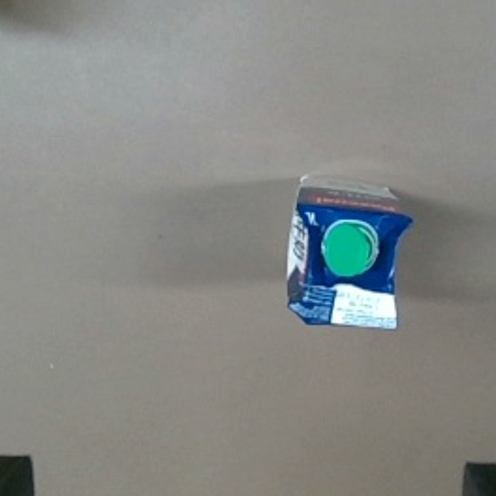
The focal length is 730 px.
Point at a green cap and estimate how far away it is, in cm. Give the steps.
Location: (350, 239)
Edge pixels: (350, 220), (350, 277)
Apparent size = 277 − 220 = 57 px
Physical size ≈ 3.3 cm
Distance = focal length × physical size / apparent size = 730 × 3.3 / 57 = 42.3 cm
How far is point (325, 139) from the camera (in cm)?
61.8
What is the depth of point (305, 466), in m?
0.662
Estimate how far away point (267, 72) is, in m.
0.610
